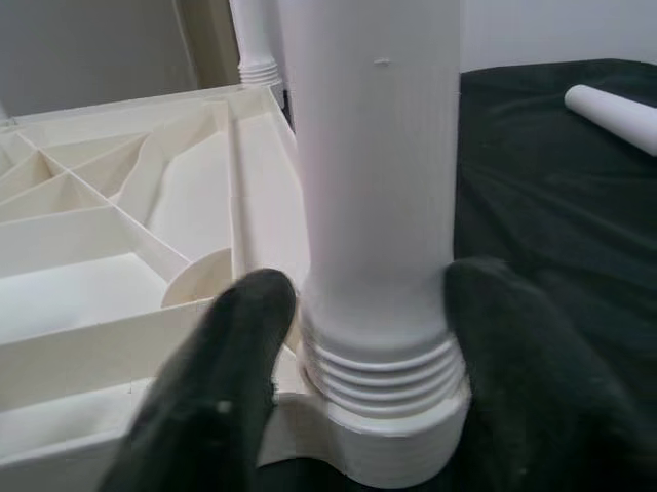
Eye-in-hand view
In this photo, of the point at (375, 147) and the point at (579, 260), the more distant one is the point at (579, 260).
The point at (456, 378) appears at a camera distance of 9.8 centimeters.
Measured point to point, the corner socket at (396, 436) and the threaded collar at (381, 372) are 1.6 centimeters apart.
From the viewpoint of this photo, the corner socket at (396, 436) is 9.6 centimeters away.
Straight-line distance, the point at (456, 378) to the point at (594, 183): 20.3 centimeters.
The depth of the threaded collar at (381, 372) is 9.4 centimeters.
